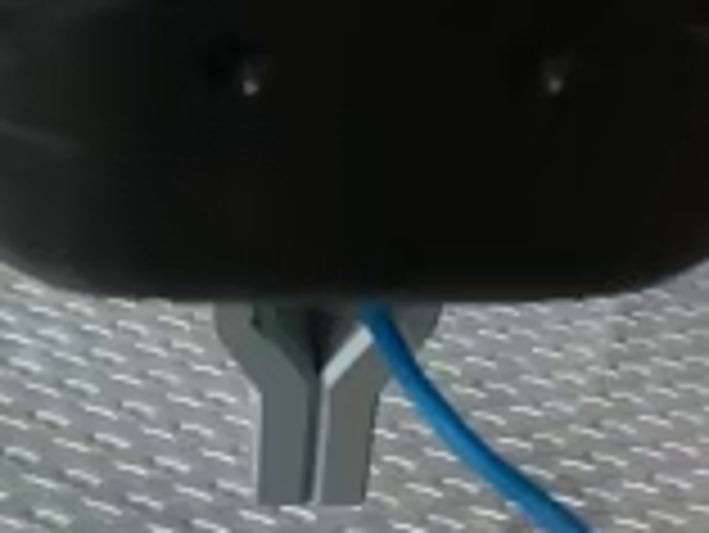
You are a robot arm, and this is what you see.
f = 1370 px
Q1. Please give distance of pixel <643, 295> from pixel <426, 223>. (Unit: cm) Roughly is fine.
A1. 48 cm.

Q2. Depth to pixel <517, 155>, please. (Unit: cm) Roughly is fine.
A2. 9 cm.

Q3. Tell me the distance from the viewpoint to pixel <643, 295>. (Unit: cm) Roughly is fine.
A3. 56 cm.

Q4. Quick sanity check: pixel <426, 223> more than 4 cm out from the camera?
A4. Yes.

Q5. Along the viewing direction, how far away is pixel <544, 440> (cm)? Roughly is fine.
A5. 46 cm.

Q6. From the viewpoint of this shot, is pixel <404, 164> under 17 cm away?
A6. Yes.

Q7. Compare the depth of pixel <205, 444> and pixel <124, 74>; which is closer to the camera?
A7. Pixel <124, 74>.

Q8. Pixel <404, 164> to pixel <124, 74>, how far (cm)? Roughly is fine.
A8. 2 cm.

